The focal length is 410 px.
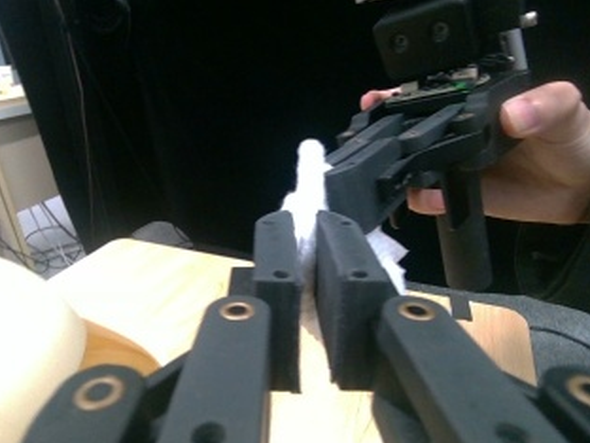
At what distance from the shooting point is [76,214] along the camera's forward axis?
1.478 metres

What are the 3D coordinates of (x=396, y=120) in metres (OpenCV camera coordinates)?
(0.048, -0.048, 0.201)

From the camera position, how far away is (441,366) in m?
0.060

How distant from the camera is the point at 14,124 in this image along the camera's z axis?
1.422m

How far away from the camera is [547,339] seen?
1.357 metres

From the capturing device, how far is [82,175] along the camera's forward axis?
1453mm

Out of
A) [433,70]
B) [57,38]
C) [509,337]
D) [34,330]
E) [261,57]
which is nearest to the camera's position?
[34,330]

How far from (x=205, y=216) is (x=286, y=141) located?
47.8cm

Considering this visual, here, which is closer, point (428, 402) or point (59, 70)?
point (428, 402)

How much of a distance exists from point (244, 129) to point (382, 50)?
105.7 centimetres

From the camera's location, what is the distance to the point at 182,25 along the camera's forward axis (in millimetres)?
1197

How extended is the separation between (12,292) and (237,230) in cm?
127.8

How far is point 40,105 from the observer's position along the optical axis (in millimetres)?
1278

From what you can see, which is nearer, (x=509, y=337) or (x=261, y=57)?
(x=509, y=337)

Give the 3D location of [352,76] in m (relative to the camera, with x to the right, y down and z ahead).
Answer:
(0.139, -0.354, 1.021)

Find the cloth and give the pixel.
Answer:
(309, 163)

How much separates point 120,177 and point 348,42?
991 millimetres

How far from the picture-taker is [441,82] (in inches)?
8.27
